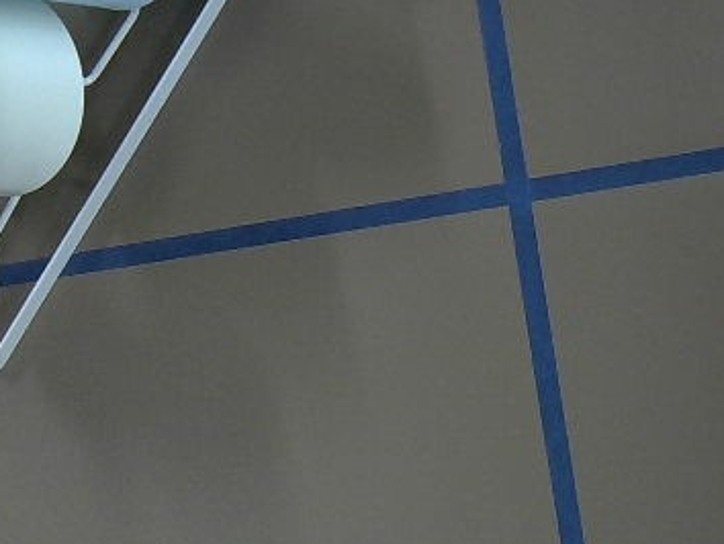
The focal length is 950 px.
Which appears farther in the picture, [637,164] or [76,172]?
[76,172]

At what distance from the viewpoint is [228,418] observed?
1.395 feet

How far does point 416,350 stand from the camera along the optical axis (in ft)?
1.36

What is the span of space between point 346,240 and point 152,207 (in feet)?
0.29

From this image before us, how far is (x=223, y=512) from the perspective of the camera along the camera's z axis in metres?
0.42

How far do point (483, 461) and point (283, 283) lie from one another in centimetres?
11.7

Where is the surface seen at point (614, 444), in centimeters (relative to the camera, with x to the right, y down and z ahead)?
(10.8, 7.4, 40.4)

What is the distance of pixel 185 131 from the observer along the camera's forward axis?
0.43 m

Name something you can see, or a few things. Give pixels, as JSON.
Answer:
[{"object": "wire rack", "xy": [131, 142]}]

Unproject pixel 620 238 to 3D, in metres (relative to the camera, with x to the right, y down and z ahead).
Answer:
(0.111, -0.014, 0.405)

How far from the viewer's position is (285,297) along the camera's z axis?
1.387 ft

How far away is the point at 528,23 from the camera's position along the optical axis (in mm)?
411

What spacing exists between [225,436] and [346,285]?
0.09 metres

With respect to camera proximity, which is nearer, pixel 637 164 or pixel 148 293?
pixel 637 164

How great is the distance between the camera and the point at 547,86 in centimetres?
41.0

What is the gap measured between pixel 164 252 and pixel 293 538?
5.51 inches

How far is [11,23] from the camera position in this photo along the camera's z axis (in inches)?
12.65
